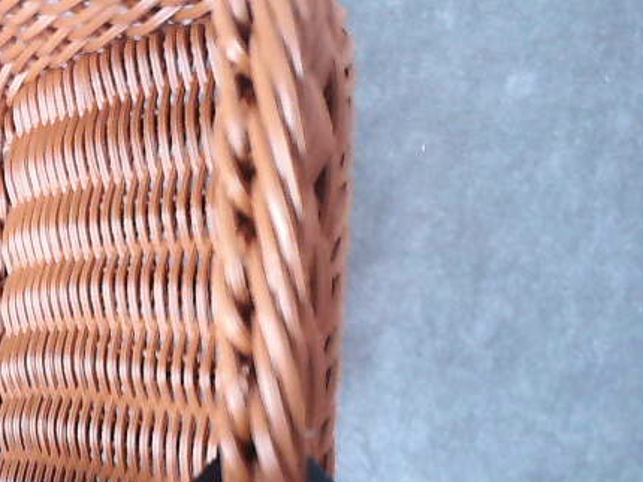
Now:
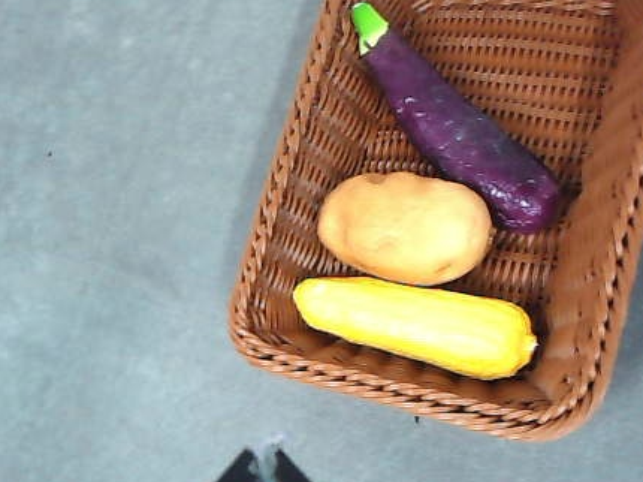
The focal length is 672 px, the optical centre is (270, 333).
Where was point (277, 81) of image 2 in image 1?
hidden
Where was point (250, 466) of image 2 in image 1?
on the gripper
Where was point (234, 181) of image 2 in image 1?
hidden
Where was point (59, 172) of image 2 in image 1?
hidden
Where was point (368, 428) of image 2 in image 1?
out of view
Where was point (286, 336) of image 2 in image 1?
out of view
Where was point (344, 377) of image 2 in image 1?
out of view
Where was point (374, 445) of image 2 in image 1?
out of view
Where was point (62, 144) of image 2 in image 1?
hidden
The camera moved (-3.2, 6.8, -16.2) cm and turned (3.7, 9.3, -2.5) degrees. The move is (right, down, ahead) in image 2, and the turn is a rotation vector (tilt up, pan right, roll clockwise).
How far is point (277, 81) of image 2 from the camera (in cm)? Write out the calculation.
Match in image 1: hidden, so can't triangulate
Depth ≈ 46.9 cm
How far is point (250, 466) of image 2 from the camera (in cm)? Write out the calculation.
Match in image 1: it moves with the camera, so can't triangulate
Depth ≈ 11.9 cm
